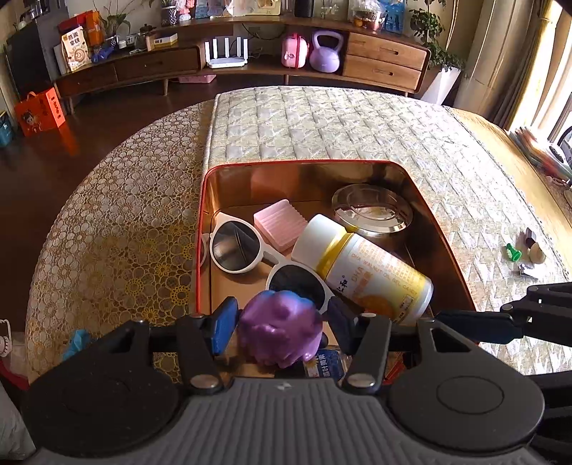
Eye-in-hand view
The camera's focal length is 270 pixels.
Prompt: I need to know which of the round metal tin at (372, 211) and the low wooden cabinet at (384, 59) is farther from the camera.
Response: low wooden cabinet

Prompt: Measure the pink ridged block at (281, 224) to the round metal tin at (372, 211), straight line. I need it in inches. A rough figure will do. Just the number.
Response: 3

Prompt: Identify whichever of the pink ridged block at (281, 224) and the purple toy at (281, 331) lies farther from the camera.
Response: pink ridged block

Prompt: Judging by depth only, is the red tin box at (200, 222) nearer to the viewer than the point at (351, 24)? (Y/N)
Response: Y

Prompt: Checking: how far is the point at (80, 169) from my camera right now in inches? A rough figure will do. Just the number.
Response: 41

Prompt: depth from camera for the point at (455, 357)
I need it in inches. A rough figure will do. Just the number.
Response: 2

